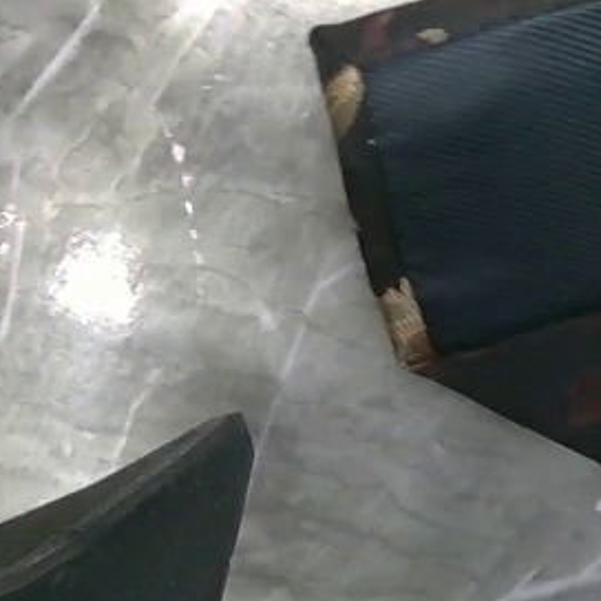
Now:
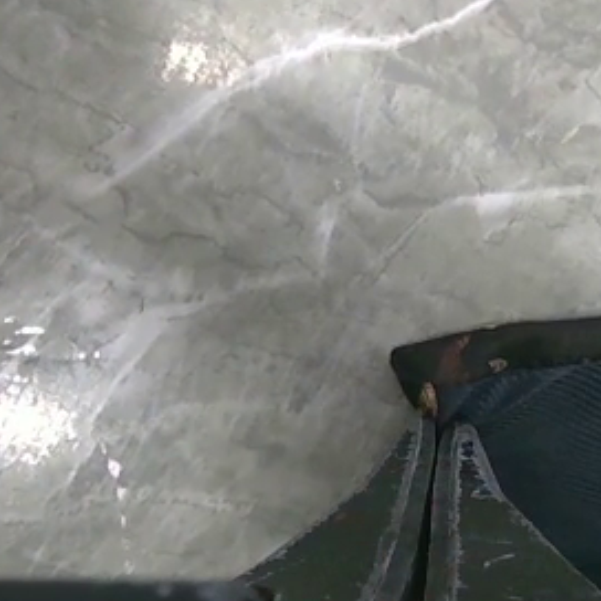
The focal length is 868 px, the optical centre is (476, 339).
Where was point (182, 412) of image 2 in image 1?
[242, 95]
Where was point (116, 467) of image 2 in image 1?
[180, 152]
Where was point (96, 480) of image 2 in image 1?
[161, 165]
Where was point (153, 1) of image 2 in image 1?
out of view
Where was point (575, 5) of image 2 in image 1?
out of view
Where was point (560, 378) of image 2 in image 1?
moved
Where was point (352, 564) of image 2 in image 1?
on the gripper
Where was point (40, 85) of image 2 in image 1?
out of view
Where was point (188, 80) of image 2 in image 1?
out of view
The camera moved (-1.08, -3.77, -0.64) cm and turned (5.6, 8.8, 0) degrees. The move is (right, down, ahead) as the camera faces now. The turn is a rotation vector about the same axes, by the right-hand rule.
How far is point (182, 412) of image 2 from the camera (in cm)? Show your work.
In image 1: (242, 95)
Lens distortion: small
Without the rotation = (242, 95) rotated by (-5.6, -8.8, 0) degrees = (99, 174)
Shift in y = 174 - 412 = -238 px
Pixels from centre = 174 - 339 = -165 px
Depth = (focal length · move down - pixels from centre · move ahead) / shift = (868 · (-3.77) - (-165) · (-0.64)) / (-238) = (-3272.36 - 105.6) / (-238) = -3377.96 / (-238) = 14.2 cm
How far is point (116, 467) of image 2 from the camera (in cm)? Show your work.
In image 1: (180, 152)
Lens distortion: small
Without the rotation = (180, 152) rotated by (-5.6, -8.8, 0) degrees = (28, 230)
Shift in y = 230 - 467 = -237 px
Pixels from centre = 230 - 339 = -109 px
Depth = (focal length · move down - pixels from centre · move ahead) / shift = (868 · (-3.77) - (-109) · (-0.64)) / (-237) = (-3272.36 - 69.76) / (-237) = -3342.12 / (-237) = 14.1 cm
